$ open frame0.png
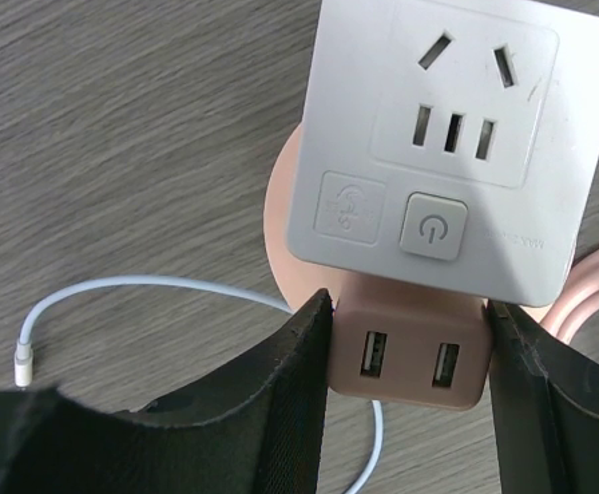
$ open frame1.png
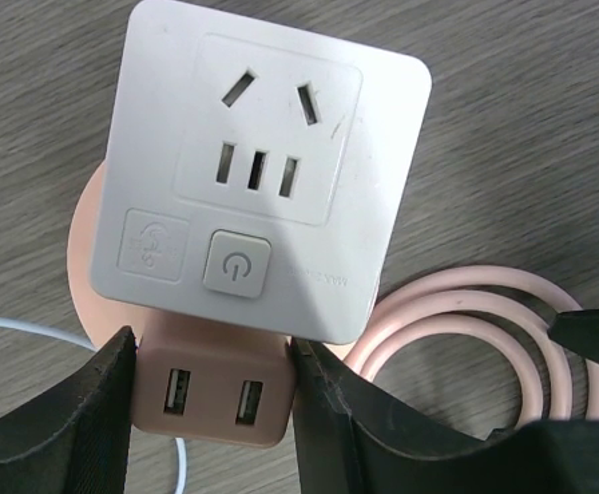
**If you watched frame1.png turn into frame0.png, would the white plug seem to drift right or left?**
right

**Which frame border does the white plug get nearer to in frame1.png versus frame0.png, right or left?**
left

